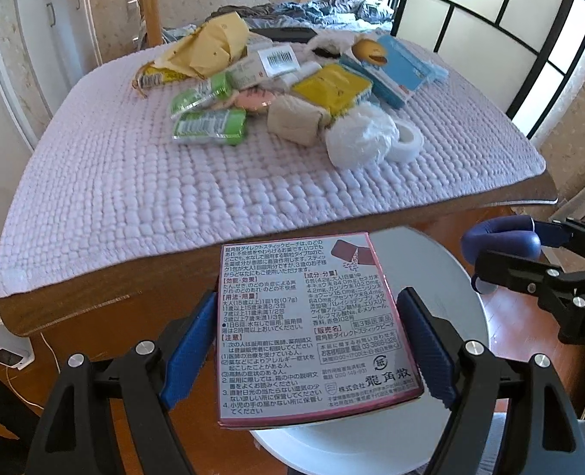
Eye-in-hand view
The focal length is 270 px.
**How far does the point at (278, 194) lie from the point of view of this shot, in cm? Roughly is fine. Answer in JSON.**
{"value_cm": 19}

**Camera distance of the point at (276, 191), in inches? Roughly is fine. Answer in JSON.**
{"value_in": 7}

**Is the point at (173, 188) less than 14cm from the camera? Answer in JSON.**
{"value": false}

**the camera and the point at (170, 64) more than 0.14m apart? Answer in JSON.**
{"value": true}

